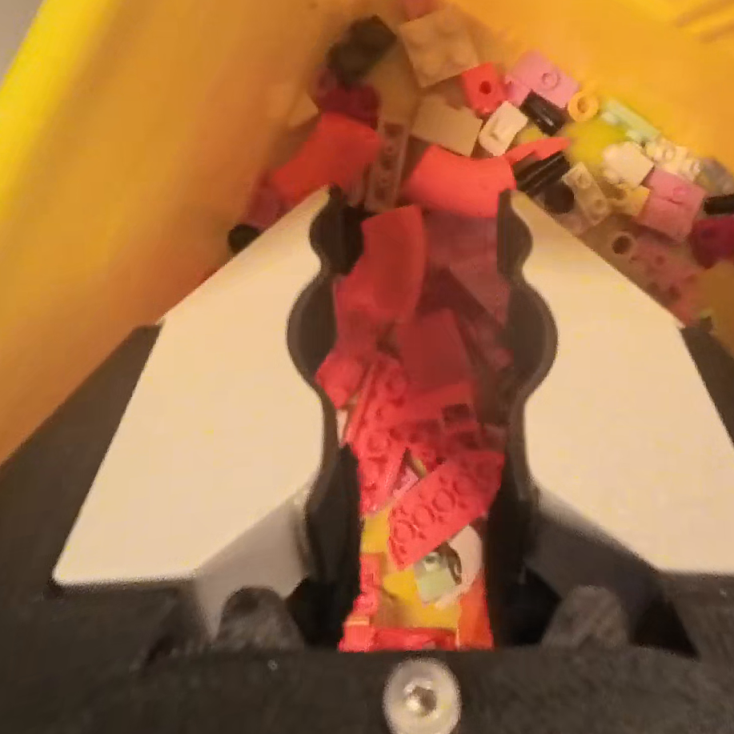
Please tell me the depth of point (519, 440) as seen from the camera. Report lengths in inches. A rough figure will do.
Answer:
About 3 inches.
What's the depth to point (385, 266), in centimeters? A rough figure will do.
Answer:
About 16 centimeters.
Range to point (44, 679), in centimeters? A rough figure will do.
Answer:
About 6 centimeters.
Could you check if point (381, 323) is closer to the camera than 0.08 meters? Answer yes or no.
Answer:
No.
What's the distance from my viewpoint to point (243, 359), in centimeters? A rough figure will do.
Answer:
About 9 centimeters.
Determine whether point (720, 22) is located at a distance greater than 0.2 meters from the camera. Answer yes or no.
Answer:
No.
